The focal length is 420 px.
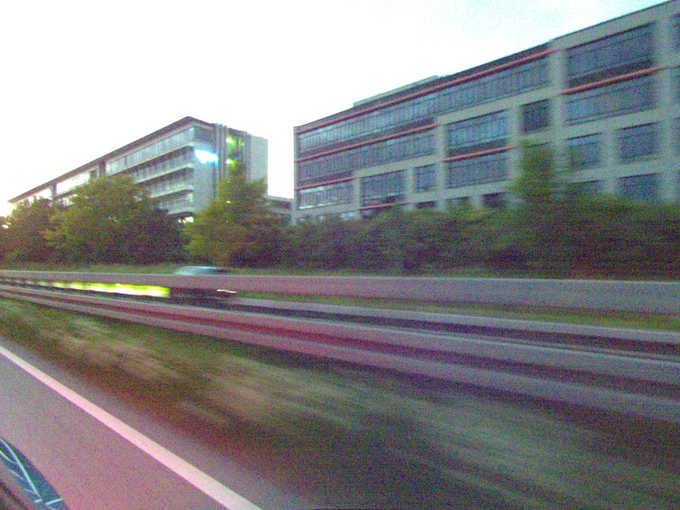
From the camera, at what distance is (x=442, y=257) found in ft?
91.9

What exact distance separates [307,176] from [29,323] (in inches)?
1747

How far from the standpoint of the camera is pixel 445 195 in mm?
38518

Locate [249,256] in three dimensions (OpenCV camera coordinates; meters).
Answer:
(-8.15, 0.16, 38.71)

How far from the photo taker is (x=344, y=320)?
1120 centimetres

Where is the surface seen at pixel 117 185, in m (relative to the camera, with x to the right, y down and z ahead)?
(-30.15, -9.17, 58.77)

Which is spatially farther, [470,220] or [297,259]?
[297,259]

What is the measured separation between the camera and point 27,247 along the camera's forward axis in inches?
3059

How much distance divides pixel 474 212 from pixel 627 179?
38.6 feet

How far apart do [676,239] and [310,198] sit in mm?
37230

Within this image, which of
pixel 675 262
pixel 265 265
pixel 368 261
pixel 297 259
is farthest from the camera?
pixel 265 265

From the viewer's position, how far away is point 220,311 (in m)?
13.5

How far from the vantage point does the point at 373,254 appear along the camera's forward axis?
3208cm

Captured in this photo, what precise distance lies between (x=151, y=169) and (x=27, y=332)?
246 ft

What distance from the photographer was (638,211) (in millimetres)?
21801

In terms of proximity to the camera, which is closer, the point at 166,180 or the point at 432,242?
the point at 432,242

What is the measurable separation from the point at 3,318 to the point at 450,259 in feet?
75.8

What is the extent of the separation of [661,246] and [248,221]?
29.2 m

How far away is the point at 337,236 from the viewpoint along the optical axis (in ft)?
119

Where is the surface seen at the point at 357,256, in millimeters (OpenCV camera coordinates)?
(1438, 88, 34587)

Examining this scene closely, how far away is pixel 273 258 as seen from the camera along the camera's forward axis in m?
39.8

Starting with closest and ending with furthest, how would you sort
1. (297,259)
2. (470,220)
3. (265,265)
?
(470,220), (297,259), (265,265)

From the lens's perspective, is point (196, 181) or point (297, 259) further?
point (196, 181)
